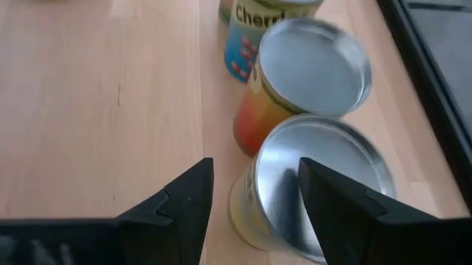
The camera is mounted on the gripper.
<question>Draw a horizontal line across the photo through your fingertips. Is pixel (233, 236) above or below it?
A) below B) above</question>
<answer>A) below</answer>
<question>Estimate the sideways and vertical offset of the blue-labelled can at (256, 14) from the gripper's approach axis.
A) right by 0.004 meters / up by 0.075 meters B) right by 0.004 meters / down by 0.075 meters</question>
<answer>A) right by 0.004 meters / up by 0.075 meters</answer>
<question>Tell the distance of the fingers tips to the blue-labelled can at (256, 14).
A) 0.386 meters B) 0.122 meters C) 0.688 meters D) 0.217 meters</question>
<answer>B) 0.122 meters</answer>
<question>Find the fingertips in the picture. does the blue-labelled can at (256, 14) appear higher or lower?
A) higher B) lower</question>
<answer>A) higher</answer>
